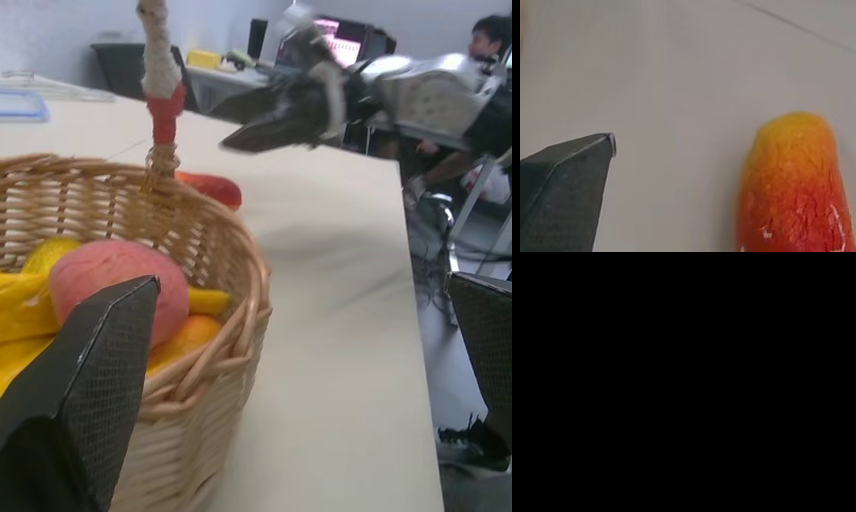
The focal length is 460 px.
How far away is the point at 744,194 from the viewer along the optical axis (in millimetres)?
188

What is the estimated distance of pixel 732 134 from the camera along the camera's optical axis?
0.776 ft

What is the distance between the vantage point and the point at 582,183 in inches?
3.45

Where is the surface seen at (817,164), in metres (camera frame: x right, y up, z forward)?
(0.054, -0.016, 0.187)

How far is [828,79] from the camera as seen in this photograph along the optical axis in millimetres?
268

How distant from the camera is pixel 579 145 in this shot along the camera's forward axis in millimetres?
92

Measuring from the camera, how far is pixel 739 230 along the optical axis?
0.595 feet

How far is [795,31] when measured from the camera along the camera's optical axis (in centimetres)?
29.4

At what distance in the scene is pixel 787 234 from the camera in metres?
0.168

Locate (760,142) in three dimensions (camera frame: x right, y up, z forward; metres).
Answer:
(0.032, -0.007, 0.202)

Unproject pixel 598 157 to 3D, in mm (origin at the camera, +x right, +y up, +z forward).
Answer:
(-18, -6, 98)

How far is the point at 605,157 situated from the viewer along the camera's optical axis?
0.102 meters
